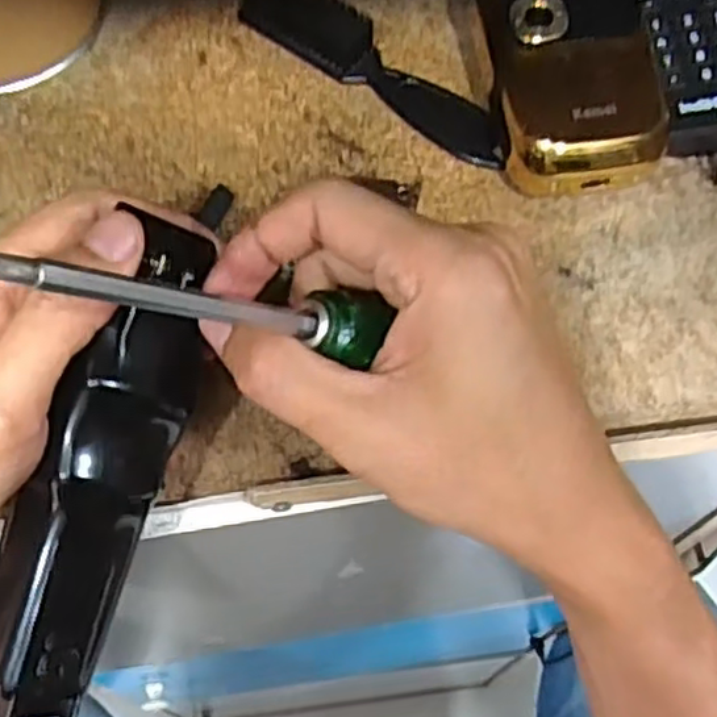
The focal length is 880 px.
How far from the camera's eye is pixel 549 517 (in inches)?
9.89

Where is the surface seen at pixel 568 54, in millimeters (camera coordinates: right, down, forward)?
(80, -115, 354)

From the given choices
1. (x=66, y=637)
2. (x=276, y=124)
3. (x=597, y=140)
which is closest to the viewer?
(x=66, y=637)

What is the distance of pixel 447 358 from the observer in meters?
0.239

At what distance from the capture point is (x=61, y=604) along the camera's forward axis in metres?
0.270

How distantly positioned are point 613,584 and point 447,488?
2.34 inches

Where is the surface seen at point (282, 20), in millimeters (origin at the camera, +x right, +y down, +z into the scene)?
(-32, -140, 387)

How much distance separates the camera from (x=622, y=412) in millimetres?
327

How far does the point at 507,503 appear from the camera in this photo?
0.815 feet

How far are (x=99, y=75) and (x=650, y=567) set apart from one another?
30.2cm

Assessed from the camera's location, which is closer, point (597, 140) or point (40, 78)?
point (597, 140)

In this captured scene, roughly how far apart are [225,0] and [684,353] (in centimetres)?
25.5

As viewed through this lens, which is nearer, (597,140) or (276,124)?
(597,140)

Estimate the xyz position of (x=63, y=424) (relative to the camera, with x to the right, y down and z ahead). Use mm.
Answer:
(-88, 20, 261)

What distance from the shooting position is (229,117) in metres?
0.387

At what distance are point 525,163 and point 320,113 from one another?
3.65 inches

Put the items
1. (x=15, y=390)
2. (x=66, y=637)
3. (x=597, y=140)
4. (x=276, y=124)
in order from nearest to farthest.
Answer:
(x=15, y=390), (x=66, y=637), (x=597, y=140), (x=276, y=124)

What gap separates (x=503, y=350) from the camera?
0.239 m

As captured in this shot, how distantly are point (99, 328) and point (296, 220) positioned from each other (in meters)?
0.065

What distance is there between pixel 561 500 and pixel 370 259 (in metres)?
0.087

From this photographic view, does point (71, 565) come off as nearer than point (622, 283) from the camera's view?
Yes

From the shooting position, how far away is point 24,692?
0.863 ft

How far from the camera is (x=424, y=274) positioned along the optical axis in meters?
0.238
